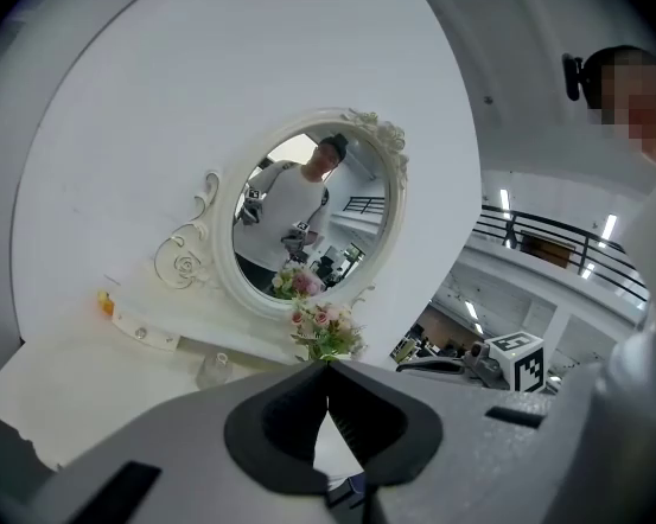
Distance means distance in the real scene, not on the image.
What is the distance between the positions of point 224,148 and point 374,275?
579 millimetres

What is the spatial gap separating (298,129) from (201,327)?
52.5 cm

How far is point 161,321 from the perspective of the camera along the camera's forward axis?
0.275m

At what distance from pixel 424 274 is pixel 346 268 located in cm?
44.9

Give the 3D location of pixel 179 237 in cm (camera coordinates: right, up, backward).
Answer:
(-34.9, 6.3, -35.0)

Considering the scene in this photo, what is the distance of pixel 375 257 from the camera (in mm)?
611

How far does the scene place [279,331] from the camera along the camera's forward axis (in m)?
0.528

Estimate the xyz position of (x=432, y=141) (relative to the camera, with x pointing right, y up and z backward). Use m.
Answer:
(0.408, 0.478, -0.584)

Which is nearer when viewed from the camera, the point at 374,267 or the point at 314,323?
the point at 314,323

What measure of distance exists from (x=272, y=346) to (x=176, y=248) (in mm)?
366

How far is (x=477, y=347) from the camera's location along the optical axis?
0.621 feet

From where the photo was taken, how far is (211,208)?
36.3 cm

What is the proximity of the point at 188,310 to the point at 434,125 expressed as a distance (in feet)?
3.414

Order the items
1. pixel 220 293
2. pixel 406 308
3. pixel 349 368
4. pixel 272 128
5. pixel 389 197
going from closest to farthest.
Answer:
pixel 349 368 < pixel 272 128 < pixel 220 293 < pixel 389 197 < pixel 406 308

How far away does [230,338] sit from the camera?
387mm

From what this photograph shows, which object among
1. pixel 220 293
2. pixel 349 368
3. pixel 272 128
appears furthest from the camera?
pixel 220 293

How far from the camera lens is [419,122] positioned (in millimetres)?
528

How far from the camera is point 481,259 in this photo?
2.340 meters

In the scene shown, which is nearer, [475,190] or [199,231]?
[199,231]

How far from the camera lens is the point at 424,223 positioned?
0.694 metres

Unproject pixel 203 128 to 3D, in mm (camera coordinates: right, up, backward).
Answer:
(-283, 316, -314)

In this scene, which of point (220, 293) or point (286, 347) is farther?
point (286, 347)

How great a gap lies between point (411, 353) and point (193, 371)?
20.358ft
